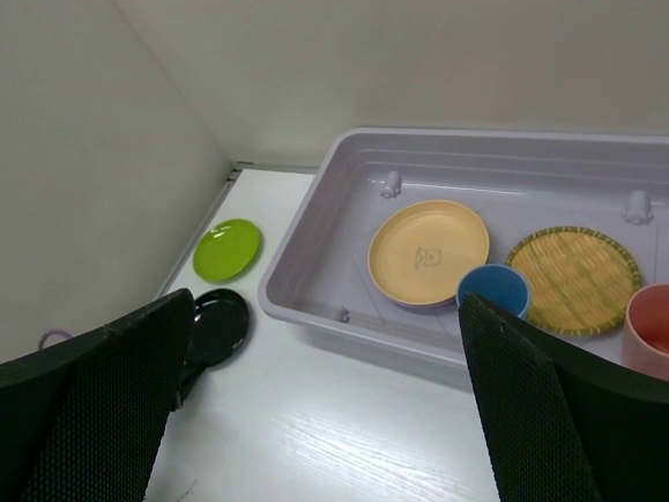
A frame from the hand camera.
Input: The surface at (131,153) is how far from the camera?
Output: 88.8 centimeters.
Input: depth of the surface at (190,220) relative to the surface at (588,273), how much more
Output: 39.9 centimeters.
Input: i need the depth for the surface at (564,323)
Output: 61.6 centimeters.
